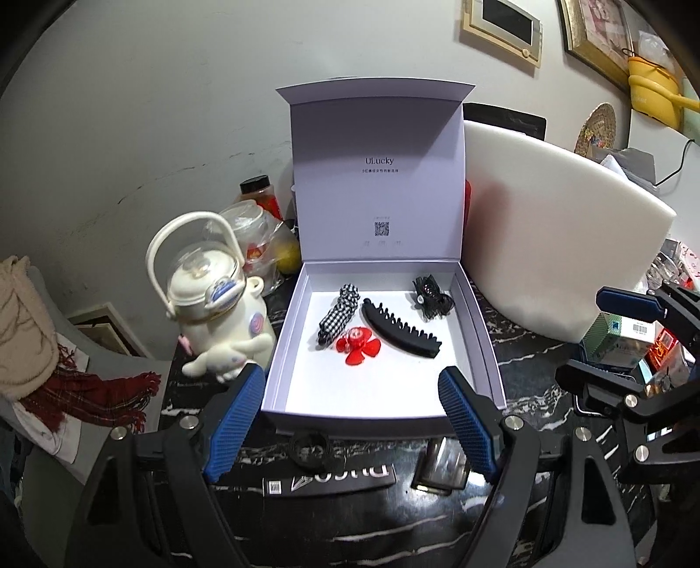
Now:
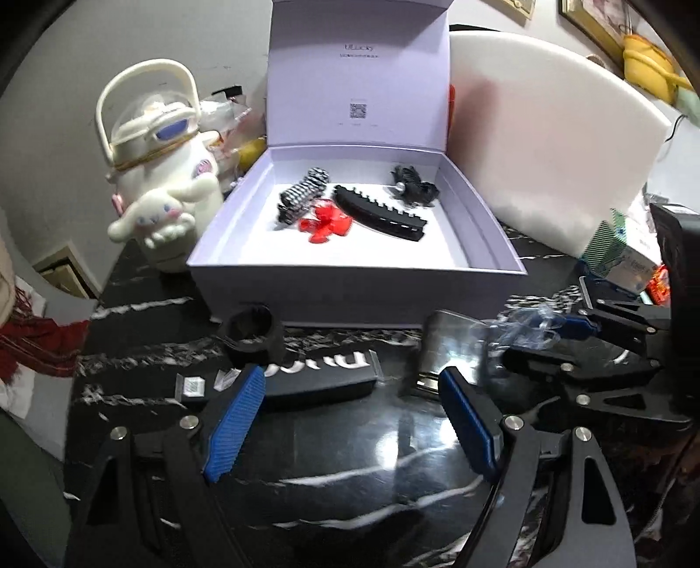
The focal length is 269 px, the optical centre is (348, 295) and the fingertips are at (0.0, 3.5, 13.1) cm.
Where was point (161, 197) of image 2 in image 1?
[227, 350]
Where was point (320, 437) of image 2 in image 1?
[358, 512]
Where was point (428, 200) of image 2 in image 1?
[445, 310]
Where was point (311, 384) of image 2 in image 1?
[353, 486]
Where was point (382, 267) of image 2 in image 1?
[399, 418]
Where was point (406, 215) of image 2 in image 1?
[425, 336]
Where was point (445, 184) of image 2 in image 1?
[459, 292]
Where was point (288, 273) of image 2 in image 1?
[337, 419]
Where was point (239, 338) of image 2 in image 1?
[301, 447]
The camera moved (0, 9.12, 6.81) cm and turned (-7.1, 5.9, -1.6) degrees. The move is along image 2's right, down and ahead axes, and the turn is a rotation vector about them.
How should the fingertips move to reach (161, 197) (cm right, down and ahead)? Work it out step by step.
In image 1: (227, 350)
Lens distortion: too large to triangulate
Estimated depth: about 14.9 cm
Right of the camera: about -13.4 cm
Down from the camera: about -7.0 cm
Offset = (right, down, depth) - fingertips = (-13.4, -7.0, 14.9) - (0.0, 3.5, 13.1) = (-13.4, -10.5, 1.8) cm
Between the fingers? no
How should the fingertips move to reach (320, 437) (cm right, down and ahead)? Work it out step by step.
In image 1: (358, 512)
Lens distortion: too large to triangulate
Estimated depth: about 14.0 cm
Right of the camera: about -1.6 cm
Down from the camera: about 8.2 cm
Offset = (right, down, depth) - fingertips = (-1.6, 8.2, 14.0) - (0.0, 3.5, 13.1) = (-1.6, 4.7, 0.9) cm
Between the fingers? no
